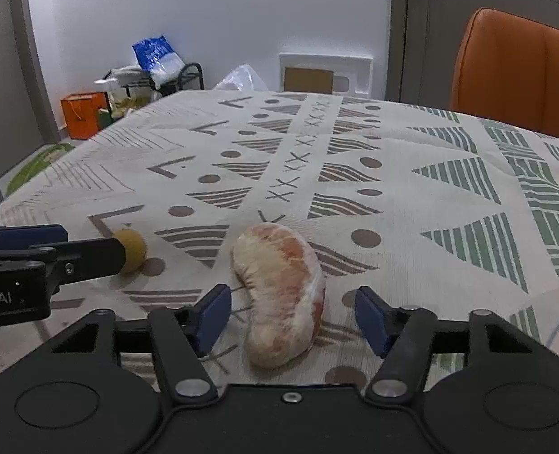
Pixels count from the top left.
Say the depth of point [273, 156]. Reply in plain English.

It's about 0.29 m away.

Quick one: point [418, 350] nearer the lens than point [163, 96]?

Yes

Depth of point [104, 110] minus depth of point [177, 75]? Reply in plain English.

The gap is 0.36 m.

